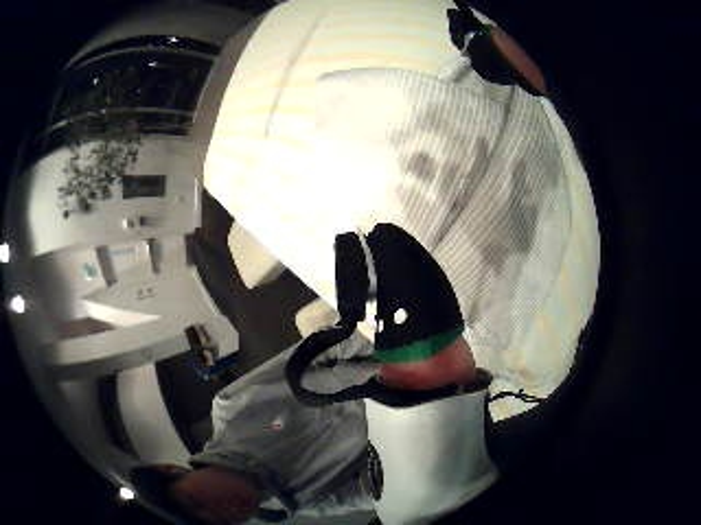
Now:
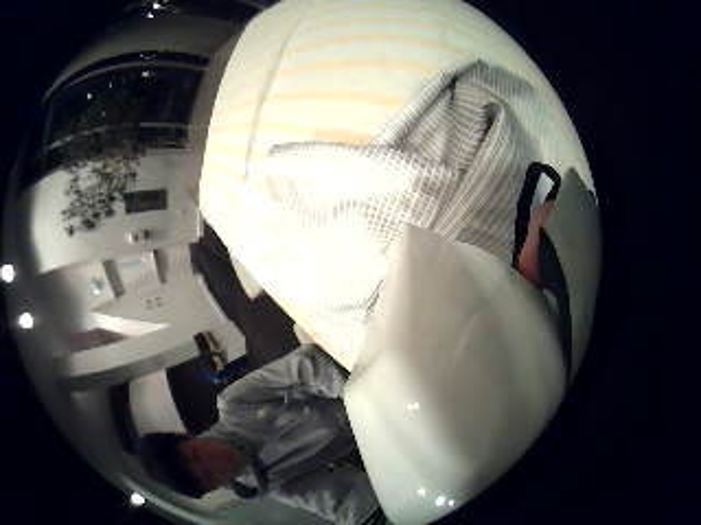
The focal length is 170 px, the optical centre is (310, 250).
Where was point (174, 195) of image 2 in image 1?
[173, 182]
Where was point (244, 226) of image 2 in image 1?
[259, 186]
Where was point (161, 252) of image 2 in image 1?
[155, 241]
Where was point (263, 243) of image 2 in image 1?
[283, 200]
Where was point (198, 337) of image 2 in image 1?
[189, 331]
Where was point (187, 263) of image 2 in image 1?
[181, 254]
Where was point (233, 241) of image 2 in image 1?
[242, 207]
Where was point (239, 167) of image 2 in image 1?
[259, 125]
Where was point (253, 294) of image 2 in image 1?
[252, 281]
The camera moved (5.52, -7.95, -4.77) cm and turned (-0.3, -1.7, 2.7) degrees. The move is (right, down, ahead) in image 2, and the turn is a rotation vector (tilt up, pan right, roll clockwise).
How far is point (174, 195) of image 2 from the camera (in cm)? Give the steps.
In image 1: (173, 182)
Lens distortion: too large to triangulate
Depth by eye ≈ 200.6 cm
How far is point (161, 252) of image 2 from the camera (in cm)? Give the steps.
In image 1: (155, 241)
Lens distortion: too large to triangulate
Depth by eye ≈ 229.8 cm
